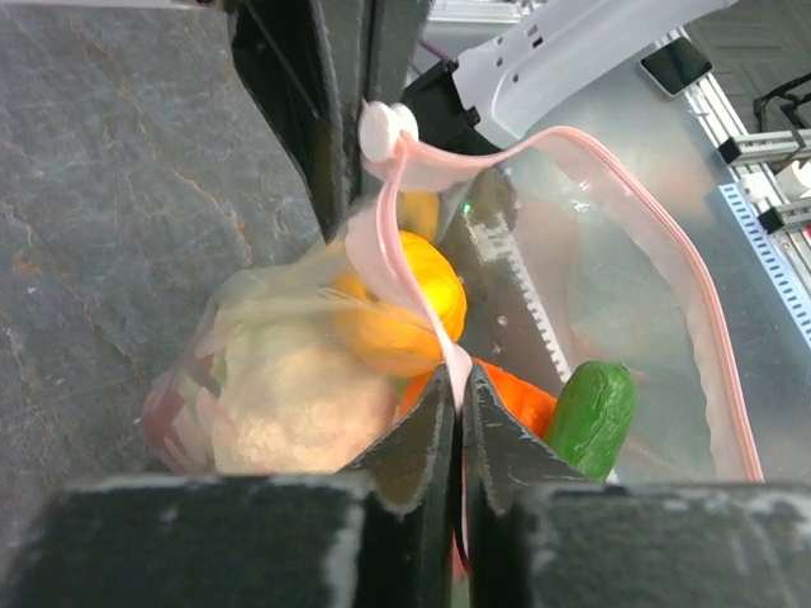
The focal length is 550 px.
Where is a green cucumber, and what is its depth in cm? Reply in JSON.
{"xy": [597, 402], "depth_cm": 21.1}
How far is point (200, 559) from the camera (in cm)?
3.1
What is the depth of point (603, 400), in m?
0.21
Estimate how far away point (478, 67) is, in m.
0.39
